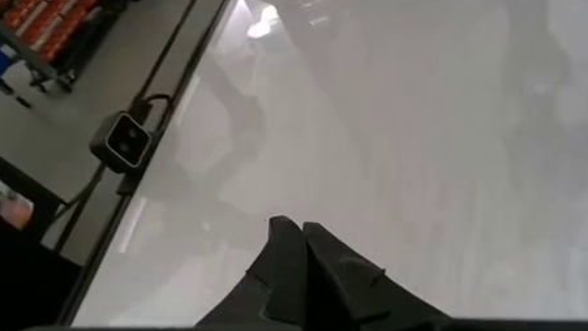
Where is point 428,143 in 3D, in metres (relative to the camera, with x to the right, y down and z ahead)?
(0.087, -0.014, 0.284)

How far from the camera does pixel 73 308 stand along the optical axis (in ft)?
1.12

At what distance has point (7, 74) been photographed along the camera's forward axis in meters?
2.77

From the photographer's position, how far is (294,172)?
12.67 inches

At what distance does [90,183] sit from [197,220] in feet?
5.41

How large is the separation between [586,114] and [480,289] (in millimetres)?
120

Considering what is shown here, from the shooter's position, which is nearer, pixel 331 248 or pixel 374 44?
pixel 331 248

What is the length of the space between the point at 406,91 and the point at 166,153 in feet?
0.78

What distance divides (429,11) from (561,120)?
15.8 cm

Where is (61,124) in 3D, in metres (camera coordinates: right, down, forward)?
(-1.348, -0.238, 2.334)

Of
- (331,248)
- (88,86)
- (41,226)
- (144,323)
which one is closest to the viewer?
(331,248)

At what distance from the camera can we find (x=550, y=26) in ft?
0.97

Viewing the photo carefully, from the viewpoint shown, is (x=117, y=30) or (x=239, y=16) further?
(x=117, y=30)

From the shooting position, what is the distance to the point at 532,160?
0.803 ft

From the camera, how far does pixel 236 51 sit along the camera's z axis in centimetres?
47.4

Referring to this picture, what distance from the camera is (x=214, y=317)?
2.34 inches

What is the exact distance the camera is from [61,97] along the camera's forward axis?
8.496 ft

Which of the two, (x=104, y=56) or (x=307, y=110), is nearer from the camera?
(x=307, y=110)

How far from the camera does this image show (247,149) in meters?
0.36

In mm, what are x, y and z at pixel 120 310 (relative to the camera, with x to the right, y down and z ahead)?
(-135, 113, 316)

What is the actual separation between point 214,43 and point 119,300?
0.32 m

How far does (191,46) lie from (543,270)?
0.47 m

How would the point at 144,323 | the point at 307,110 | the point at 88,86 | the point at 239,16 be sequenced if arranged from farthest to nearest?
the point at 88,86, the point at 239,16, the point at 307,110, the point at 144,323
